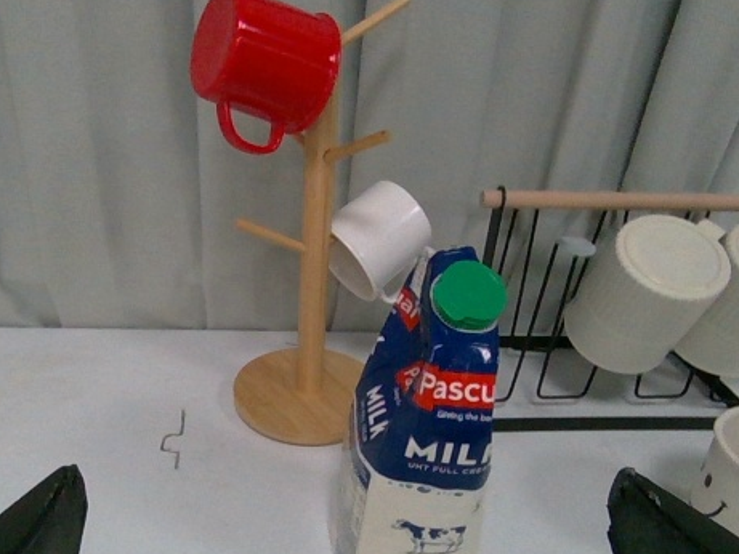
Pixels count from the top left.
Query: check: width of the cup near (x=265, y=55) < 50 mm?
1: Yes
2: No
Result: 2
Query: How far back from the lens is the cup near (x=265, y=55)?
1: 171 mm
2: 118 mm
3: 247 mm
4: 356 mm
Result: 4
